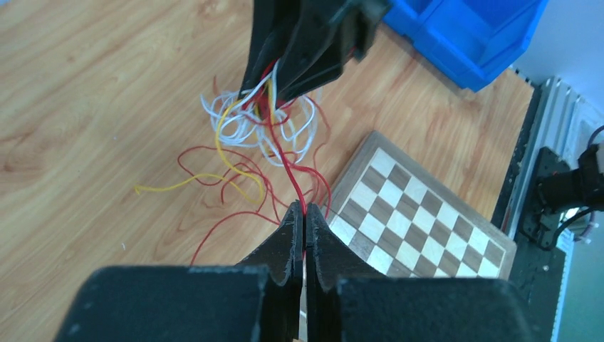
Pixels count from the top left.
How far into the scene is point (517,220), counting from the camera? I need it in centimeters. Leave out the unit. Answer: 51.3
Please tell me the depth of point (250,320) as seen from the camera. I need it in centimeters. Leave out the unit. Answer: 3.1
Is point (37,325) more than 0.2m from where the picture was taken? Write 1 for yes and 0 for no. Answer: 1
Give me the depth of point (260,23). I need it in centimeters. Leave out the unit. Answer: 19.4
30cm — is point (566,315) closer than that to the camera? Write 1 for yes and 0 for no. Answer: 0
